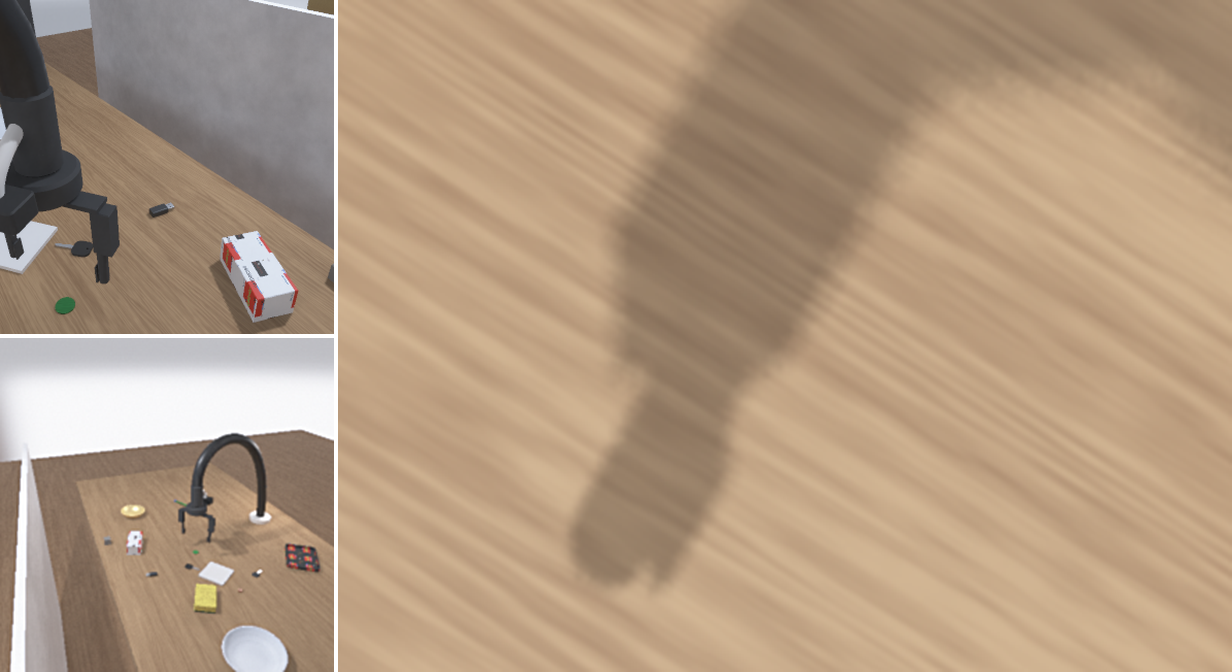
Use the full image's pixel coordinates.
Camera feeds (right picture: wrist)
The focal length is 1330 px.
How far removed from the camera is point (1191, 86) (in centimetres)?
18.5

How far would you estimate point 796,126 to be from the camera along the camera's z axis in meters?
0.19

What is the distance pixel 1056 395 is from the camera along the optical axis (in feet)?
0.60

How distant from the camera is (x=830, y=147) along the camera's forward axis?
0.610 ft

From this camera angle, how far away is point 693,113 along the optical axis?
187 millimetres

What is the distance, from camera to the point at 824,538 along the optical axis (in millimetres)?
183

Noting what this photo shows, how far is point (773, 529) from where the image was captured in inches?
7.23

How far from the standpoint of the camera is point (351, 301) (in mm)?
187
